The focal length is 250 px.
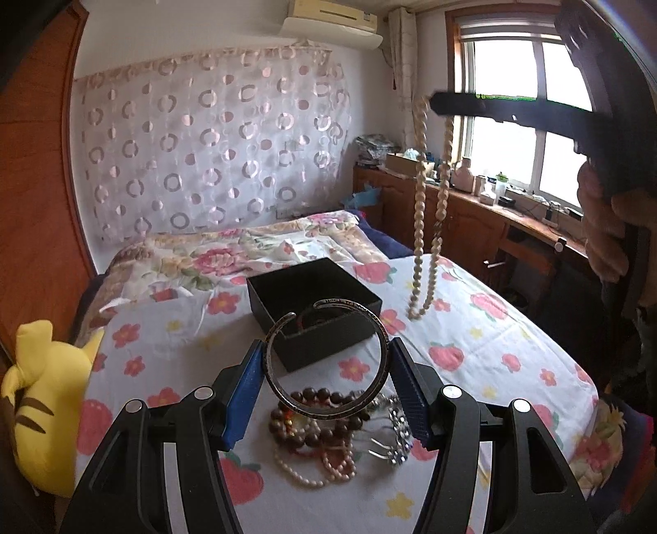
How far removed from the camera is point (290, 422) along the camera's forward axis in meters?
0.204

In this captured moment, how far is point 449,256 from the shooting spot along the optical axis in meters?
1.499

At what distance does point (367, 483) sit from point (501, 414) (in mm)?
161

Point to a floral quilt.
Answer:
[230, 255]

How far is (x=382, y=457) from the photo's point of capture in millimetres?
182

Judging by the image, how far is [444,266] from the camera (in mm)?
495

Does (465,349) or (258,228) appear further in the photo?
(258,228)

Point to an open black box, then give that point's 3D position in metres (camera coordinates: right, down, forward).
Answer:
(320, 341), at (-0.008, 0.065, 0.264)

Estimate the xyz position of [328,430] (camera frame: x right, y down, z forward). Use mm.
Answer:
(1, 132, 194)

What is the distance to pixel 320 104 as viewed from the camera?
1749 millimetres

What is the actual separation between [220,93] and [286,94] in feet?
1.738

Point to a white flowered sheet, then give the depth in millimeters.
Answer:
(472, 329), 330 millimeters

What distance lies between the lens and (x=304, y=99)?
167.2 centimetres

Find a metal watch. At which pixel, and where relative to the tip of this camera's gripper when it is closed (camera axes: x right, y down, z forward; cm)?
[398, 433], offset (6.6, 10.8, 6.7)

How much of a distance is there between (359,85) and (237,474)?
2540mm

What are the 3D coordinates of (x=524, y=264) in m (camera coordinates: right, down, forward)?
(1.132, -0.086, 1.137)

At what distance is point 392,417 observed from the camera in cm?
21.4

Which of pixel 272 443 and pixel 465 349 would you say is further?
pixel 465 349

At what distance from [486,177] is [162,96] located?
2377 millimetres

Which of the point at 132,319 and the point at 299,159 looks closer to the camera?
the point at 132,319

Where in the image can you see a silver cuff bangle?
(287, 391)

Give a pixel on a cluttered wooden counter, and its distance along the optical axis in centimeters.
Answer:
[492,214], 114.4 centimeters

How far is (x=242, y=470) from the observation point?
164 millimetres
